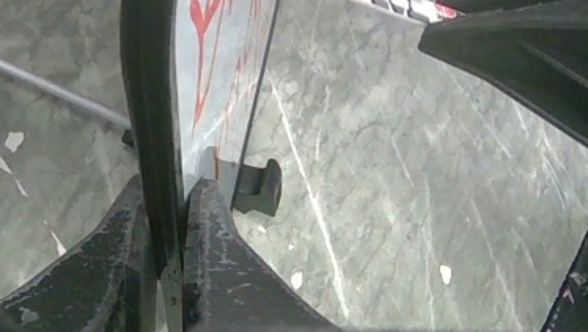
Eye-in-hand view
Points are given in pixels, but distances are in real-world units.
the point at [522, 302] to the point at [123, 263] dist	372 mm
the point at [261, 154] to the point at [150, 225] dist	214 mm
the point at [398, 310] to the point at [529, 164] dist	177 mm
lens-to-point at [529, 164] distance	477 mm
further back: the point at [475, 219] or the point at [398, 310]	the point at [475, 219]
